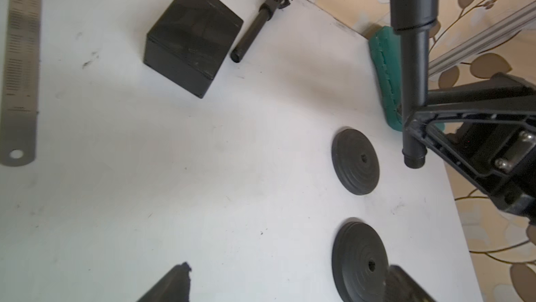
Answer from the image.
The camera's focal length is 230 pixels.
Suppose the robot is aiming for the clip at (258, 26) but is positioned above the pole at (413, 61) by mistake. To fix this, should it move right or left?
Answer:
left
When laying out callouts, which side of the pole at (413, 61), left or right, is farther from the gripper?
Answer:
right
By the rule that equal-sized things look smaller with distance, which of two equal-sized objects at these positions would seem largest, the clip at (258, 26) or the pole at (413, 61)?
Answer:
the pole
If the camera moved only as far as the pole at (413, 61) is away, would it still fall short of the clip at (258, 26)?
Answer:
yes
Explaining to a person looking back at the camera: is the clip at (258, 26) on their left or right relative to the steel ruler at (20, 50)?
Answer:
left
